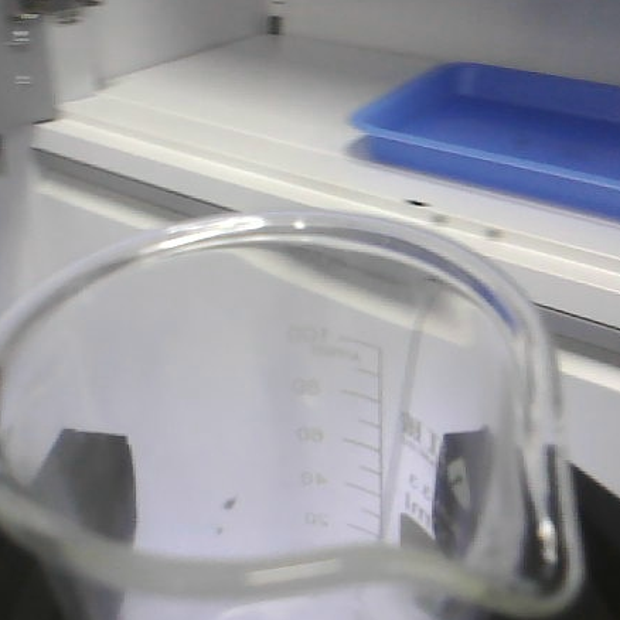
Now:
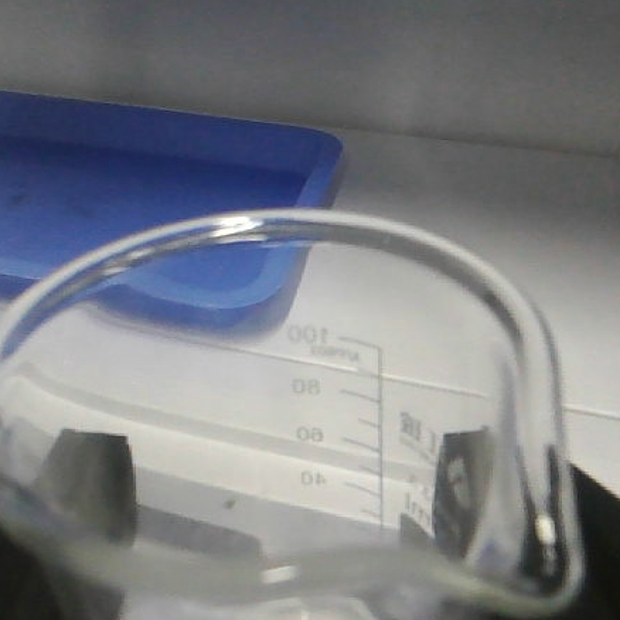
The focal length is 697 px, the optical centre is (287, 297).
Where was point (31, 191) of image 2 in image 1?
[529, 137]
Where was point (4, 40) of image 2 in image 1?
[464, 26]
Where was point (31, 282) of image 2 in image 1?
[604, 186]
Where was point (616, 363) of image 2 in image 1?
out of view
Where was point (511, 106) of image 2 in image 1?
out of view
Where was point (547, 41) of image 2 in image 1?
out of view
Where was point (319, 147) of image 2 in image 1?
out of view
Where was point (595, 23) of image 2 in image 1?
out of view
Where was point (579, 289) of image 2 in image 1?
out of view
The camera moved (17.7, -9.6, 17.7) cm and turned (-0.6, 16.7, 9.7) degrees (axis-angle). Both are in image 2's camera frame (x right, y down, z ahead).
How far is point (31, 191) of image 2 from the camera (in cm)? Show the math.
In image 1: (529, 137)
Lens distortion: small
With the camera's turn undone = (529, 137) rotated by (0.6, -16.7, -9.7) degrees = (289, 117)
Shift in x = 289 - 31 = 258 px
Pixels from centre = 289 - 287 = 2 px
Depth = (focal length * move right - pixels from centre * move ahead) / shift = (697 * 17.7 - 2 * 17.7) / 258 = (12336.9 - 35.4) / 258 = 12301.5 / 258 = 47.7 cm
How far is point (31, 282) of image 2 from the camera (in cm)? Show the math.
In image 1: (604, 186)
Lens distortion: small
With the camera's turn undone = (604, 186) rotated by (0.6, -16.7, -9.7) degrees = (362, 156)
Shift in x = 362 - 31 = 331 px
Pixels from centre = 362 - 287 = 75 px
Depth = (focal length * move right - pixels from centre * move ahead) / shift = (697 * 17.7 - 75 * 17.7) / 331 = (12336.9 - 1327.5) / 331 = 11009.4 / 331 = 33.3 cm
